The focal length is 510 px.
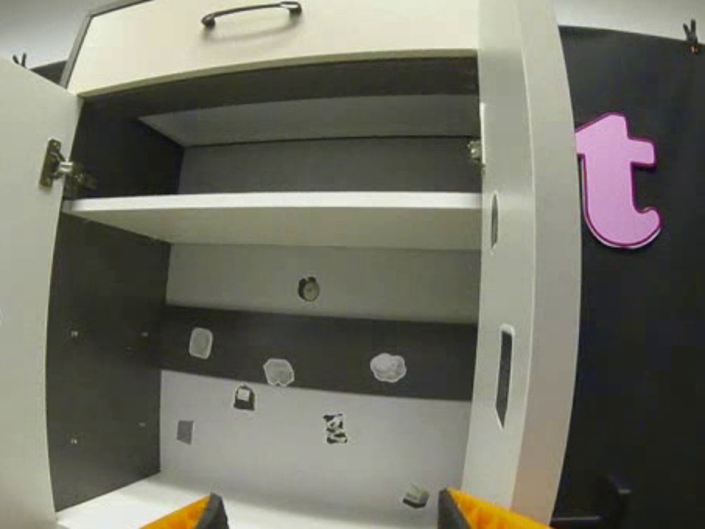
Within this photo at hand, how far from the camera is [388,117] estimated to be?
57.8 cm

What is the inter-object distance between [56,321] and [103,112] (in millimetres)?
300

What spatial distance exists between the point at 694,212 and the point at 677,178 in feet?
0.26

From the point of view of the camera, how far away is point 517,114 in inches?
6.62

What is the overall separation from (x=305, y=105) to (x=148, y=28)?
221mm

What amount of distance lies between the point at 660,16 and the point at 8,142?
1842 mm

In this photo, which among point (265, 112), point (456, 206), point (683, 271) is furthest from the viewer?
point (683, 271)

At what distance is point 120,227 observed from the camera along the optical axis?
1.974 ft

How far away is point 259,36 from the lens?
45.4 cm

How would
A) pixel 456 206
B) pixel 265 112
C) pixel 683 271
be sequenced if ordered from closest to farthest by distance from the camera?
pixel 456 206
pixel 265 112
pixel 683 271

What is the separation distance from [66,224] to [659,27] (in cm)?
177.9

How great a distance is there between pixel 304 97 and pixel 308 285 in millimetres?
299

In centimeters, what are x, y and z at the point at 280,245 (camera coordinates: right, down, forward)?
(-10.0, -3.1, 69.1)

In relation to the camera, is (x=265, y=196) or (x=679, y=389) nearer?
(x=265, y=196)

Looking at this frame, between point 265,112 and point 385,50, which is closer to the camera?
point 385,50

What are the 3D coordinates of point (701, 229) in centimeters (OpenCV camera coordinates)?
(64.8, -7.5, 75.8)

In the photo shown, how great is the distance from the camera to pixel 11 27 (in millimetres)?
1746

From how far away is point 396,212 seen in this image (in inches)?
17.44

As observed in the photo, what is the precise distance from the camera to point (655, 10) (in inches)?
49.84

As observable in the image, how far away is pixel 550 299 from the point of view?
0.13 meters

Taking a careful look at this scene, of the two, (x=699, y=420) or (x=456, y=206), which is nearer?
(x=456, y=206)

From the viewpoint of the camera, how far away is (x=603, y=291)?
31.23 inches

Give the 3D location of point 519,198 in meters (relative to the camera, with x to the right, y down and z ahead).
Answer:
(0.060, -0.027, 0.171)
